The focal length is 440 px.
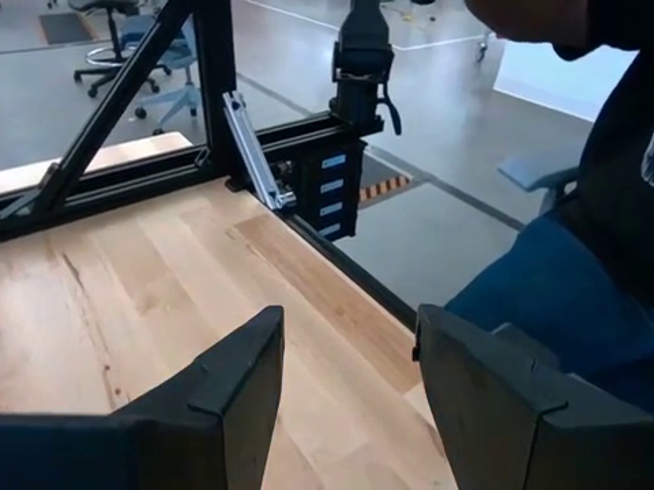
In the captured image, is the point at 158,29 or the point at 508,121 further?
the point at 508,121

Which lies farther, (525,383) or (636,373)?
(636,373)

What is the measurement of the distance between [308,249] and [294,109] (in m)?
2.47

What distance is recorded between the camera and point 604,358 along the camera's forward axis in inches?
26.32

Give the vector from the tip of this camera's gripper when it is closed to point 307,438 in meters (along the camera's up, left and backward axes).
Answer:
(-0.113, 0.021, -0.192)

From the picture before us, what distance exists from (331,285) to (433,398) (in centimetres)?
33.3

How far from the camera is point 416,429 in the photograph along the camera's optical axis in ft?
1.02

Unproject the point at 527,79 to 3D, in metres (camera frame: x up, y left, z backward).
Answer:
(1.140, -1.382, -3.061)

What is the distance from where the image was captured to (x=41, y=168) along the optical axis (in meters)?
0.57

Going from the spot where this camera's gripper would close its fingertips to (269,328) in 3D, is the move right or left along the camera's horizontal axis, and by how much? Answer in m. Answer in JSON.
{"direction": "left", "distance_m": 0.019}

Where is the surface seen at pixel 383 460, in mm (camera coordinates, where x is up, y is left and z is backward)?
(-143, -37, -292)

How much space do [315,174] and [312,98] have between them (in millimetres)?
2430

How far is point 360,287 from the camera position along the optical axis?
426 millimetres

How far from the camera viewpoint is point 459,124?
2766 millimetres

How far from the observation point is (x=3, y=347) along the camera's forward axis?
1.143 ft

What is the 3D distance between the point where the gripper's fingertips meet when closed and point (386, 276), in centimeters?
151.0

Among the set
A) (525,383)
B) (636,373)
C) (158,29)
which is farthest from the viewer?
(636,373)

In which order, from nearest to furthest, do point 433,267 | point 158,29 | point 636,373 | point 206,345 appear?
point 206,345 < point 158,29 < point 636,373 < point 433,267

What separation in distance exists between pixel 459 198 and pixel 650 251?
1.46 m

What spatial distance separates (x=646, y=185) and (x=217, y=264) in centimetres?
58.4

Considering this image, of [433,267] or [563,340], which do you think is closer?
[563,340]

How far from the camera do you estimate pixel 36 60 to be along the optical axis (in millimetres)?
3468

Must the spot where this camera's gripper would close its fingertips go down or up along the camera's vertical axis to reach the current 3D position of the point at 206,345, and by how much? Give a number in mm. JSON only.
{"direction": "down", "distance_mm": 63}

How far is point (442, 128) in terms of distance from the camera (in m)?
2.70

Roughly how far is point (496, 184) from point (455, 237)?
0.54 metres

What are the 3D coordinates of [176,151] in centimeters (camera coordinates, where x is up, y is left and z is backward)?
(12.7, 20.4, -59.3)

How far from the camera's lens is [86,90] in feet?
9.86
